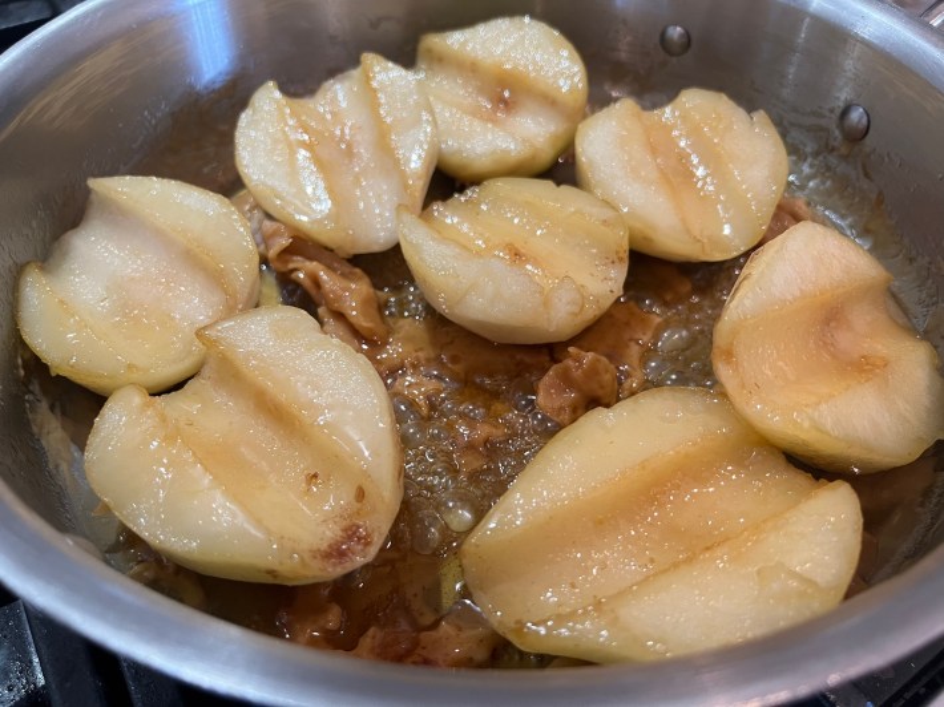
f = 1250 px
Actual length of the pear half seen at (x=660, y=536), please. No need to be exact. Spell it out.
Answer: Seventy-eight millimetres.
